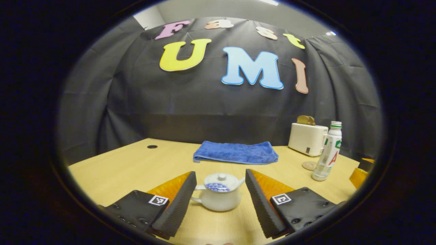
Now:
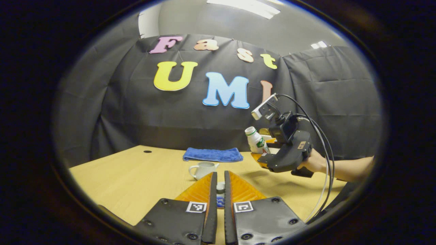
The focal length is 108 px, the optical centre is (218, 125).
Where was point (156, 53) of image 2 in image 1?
[162, 38]
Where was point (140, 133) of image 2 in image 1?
[147, 124]
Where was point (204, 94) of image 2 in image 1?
[224, 71]
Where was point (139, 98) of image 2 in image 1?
[144, 84]
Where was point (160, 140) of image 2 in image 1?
[170, 131]
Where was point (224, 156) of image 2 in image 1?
[253, 154]
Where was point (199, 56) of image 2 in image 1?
[212, 34]
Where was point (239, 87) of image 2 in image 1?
[268, 64]
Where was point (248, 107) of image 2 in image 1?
[282, 87]
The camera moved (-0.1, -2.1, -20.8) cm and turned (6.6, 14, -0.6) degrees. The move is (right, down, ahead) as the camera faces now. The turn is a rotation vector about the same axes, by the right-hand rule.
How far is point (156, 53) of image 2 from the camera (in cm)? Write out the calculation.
In image 1: (162, 38)
Lens distortion: too large to triangulate
Depth ≈ 71.3 cm
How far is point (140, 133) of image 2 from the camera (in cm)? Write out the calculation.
In image 1: (147, 124)
Lens distortion: too large to triangulate
Depth ≈ 69.2 cm
